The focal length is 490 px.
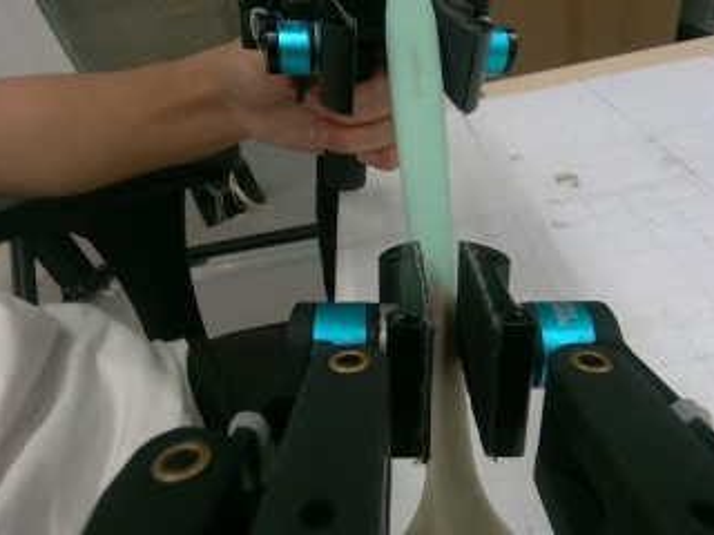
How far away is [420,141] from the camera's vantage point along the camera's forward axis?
0.107 metres

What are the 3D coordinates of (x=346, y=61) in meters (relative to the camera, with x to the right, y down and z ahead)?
(-0.002, -0.054, 0.128)

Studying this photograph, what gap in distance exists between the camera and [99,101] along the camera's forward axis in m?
0.355

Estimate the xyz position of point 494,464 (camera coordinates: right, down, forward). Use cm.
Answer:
(5.6, 8.0, 19.3)

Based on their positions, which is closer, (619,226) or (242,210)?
(619,226)

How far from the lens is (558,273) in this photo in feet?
0.882

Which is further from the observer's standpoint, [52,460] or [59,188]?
[59,188]

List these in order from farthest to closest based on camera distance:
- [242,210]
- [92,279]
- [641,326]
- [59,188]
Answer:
1. [242,210]
2. [92,279]
3. [59,188]
4. [641,326]

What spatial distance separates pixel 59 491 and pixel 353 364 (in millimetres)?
253

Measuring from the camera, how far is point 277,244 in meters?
1.481

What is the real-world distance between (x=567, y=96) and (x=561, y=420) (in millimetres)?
459

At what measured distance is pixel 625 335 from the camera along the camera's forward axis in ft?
0.738

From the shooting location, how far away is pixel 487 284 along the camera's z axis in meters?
0.086

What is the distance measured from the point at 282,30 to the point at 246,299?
4.001 ft

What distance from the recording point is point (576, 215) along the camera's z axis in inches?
12.03

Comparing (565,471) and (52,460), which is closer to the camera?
(565,471)

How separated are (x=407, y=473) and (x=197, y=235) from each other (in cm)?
156.7

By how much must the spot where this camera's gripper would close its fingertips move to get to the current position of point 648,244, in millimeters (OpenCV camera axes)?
(153, -20, 158)

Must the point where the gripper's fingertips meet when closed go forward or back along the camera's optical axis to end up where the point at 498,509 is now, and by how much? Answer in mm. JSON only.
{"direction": "forward", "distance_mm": 68}

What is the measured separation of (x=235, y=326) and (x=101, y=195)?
879 millimetres

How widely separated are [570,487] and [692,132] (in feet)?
1.267

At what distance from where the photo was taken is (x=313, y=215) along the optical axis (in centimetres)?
158.1

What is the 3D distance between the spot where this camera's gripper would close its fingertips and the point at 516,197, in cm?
25.1

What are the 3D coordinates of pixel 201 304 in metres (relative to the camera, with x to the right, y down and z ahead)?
(-0.423, 0.101, 1.363)

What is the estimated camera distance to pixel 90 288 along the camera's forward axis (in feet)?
4.942

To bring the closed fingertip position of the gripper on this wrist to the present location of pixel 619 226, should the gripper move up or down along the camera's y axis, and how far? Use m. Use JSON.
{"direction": "up", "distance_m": 0.032}

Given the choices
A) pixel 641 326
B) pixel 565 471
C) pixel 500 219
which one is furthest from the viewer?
pixel 500 219
